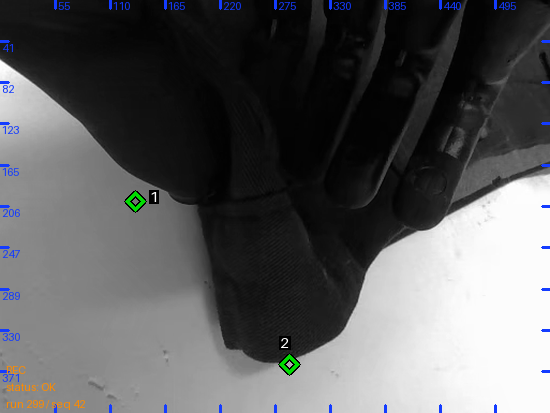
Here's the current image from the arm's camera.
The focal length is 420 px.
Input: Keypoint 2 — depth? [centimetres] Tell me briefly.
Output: Estimated at 12.0 cm.
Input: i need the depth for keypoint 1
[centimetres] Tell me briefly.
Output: Maybe 11.8 cm.
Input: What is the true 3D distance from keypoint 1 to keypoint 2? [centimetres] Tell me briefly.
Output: Somewhere around 6.3 cm.
